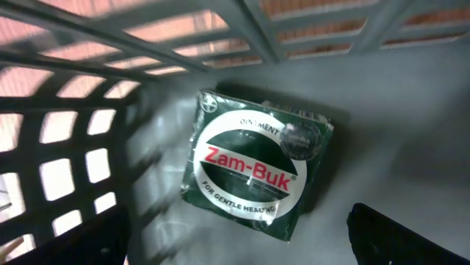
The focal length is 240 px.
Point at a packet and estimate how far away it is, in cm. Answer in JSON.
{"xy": [260, 142], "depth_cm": 11.3}
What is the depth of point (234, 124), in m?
0.115
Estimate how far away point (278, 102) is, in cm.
12.8
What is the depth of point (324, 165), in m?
0.129
